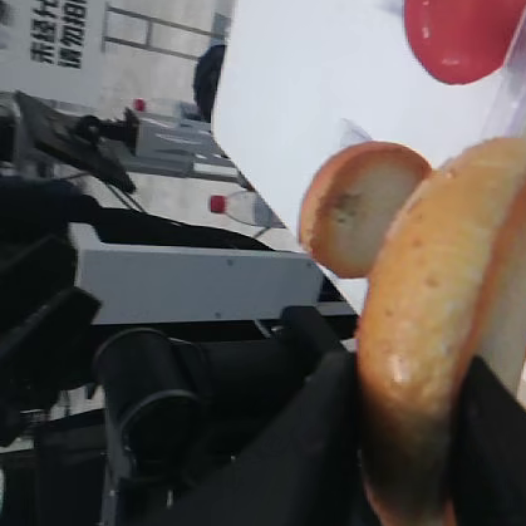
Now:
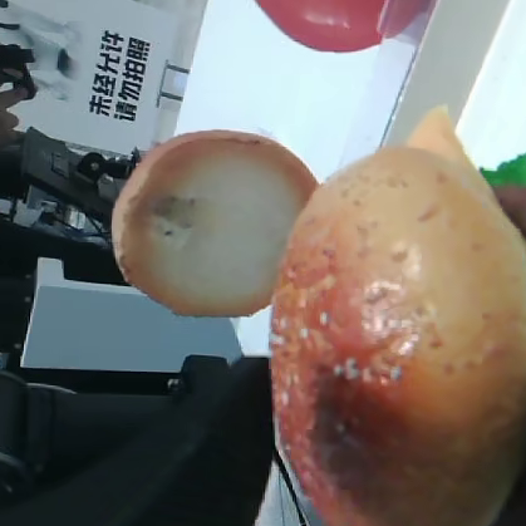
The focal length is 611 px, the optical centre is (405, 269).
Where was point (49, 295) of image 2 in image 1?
[96, 259]
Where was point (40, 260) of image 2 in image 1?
[72, 225]
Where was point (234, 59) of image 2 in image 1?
[293, 49]
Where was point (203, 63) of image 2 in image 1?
[249, 46]
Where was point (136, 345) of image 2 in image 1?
[170, 299]
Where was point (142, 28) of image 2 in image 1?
out of view
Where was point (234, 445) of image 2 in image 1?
on the gripper
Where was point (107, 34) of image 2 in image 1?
out of view
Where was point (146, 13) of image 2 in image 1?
out of view
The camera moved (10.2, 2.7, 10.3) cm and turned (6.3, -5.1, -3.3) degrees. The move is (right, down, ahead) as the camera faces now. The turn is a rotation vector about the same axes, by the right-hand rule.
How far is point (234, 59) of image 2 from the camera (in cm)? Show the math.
Match in image 1: (293, 49)
Lens distortion: small
Corrected for the turn = (293, 49) rotated by (-6.3, 5.1, 3.3) degrees = (362, 120)
Disparity in x = 362 - 234 = 128 px
Pixels from centre = 362 - 405 = -43 px
Depth = (focal length * move right - pixels from centre * move ahead) / disparity = (611 * 10.2 - (-43) * 10.3) / 128 = (6232.2 - (-442.9)) / 128 = 6675.1 / 128 = 52.1 cm
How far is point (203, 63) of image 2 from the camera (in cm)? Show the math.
Match in image 1: (249, 46)
Lens distortion: small
Corrected for the turn = (249, 46) rotated by (-6.3, 5.1, 3.3) degrees = (320, 116)
Disparity in x = 320 - 203 = 117 px
Pixels from centre = 320 - 405 = -85 px
Depth = (focal length * move right - pixels from centre * move ahead) / disparity = (611 * 10.2 - (-85) * 10.3) / 117 = (6232.2 - (-875.5)) / 117 = 7107.7 / 117 = 60.7 cm
